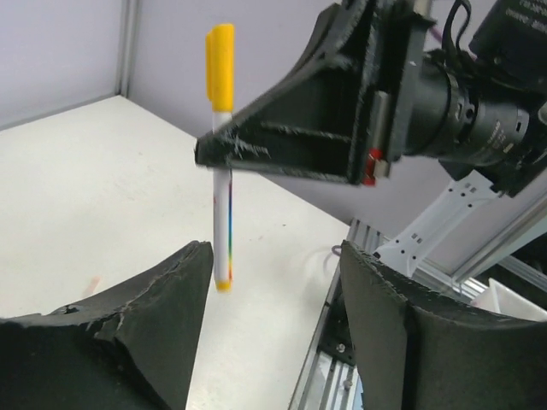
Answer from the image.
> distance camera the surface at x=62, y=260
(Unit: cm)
~49.5 centimetres
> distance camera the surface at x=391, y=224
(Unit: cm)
~84.6 centimetres
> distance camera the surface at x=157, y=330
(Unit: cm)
~8.6 centimetres
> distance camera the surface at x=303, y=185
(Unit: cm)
~88.5 centimetres
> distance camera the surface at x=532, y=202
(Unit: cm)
~70.0 centimetres
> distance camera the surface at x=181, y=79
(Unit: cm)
~85.6 centimetres
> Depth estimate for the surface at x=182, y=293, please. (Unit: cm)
~10.8 centimetres
